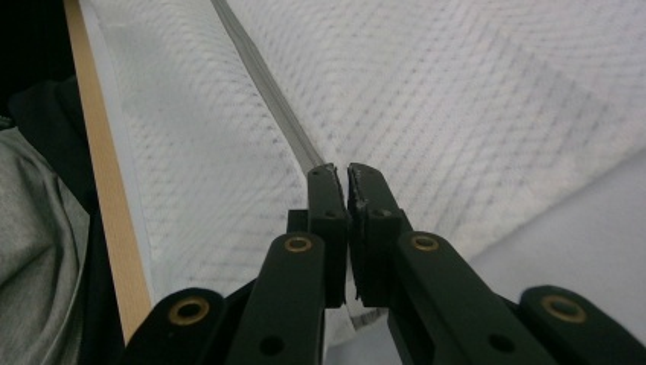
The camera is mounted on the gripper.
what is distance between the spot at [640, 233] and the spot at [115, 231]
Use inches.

9.3

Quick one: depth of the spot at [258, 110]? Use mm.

174

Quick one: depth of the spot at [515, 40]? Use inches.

6.0

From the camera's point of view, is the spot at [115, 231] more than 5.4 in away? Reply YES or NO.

YES

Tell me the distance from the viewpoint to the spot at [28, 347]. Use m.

0.199

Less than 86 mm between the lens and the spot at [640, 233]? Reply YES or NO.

NO

